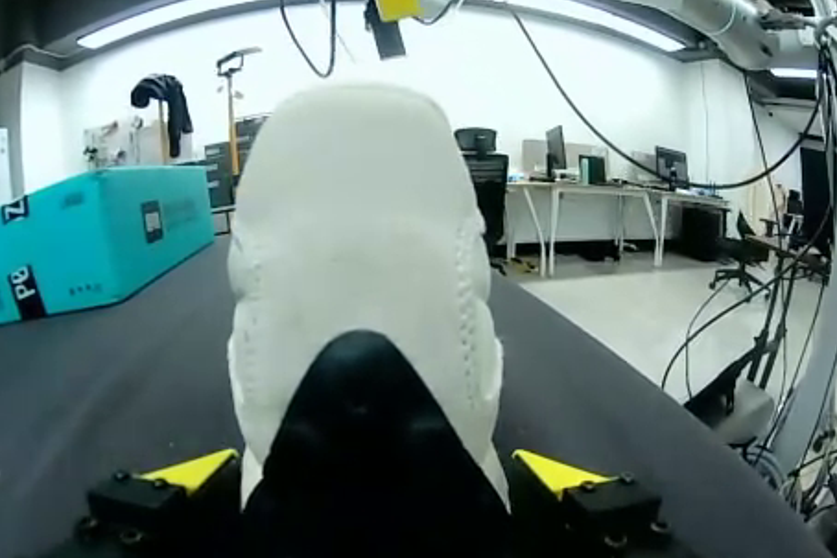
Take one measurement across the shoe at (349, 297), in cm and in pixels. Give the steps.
Actual size ~ 5.2 cm
Edge pixels: (236, 302), (488, 292)
Size in pixels = sqrt((488 - 236)**2 + (302 - 292)**2) = 252 px
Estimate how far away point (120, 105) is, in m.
2.576
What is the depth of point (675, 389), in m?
1.334
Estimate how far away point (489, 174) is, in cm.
227.6
